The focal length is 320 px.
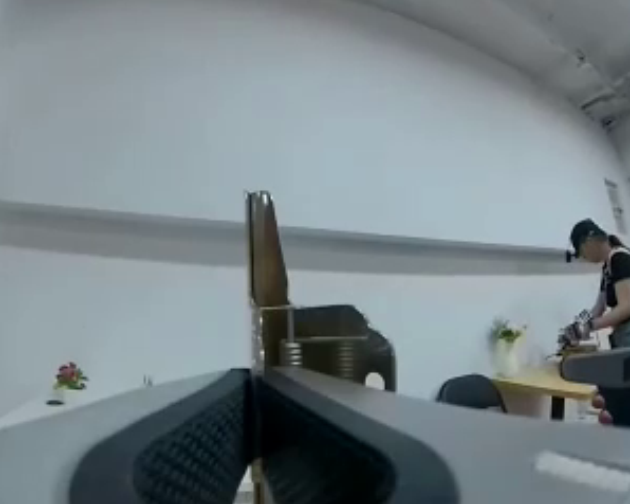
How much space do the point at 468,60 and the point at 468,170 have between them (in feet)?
3.529

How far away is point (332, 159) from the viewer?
1447 mm

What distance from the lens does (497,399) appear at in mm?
1649

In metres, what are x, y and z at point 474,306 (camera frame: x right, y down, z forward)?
(0.941, 0.324, 1.850)

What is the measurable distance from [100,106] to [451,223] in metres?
1.776

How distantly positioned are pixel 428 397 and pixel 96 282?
65.75 inches

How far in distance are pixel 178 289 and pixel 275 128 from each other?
0.828 m

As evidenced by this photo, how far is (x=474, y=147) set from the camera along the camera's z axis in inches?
74.75

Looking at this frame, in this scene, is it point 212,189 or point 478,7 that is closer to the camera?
point 212,189

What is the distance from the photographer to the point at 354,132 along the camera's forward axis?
1.534m

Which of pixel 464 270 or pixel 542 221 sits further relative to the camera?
pixel 542 221

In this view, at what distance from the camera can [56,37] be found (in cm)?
100.2

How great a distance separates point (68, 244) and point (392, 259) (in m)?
1.526

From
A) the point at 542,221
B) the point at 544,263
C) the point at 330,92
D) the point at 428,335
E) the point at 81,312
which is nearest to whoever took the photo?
the point at 81,312

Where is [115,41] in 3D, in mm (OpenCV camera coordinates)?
(-920, -1002, 1125)

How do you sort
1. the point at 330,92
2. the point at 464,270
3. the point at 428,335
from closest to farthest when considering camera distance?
the point at 330,92
the point at 428,335
the point at 464,270

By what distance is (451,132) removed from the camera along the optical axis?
1839 millimetres

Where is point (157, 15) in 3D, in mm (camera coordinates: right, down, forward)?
(-769, -1213, 1238)

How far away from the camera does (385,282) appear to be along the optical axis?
163.2 cm

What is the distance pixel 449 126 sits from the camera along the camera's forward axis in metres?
1.847

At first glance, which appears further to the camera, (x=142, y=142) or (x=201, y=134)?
(x=201, y=134)

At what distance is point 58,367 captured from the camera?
0.975 m

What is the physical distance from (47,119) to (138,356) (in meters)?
1.060
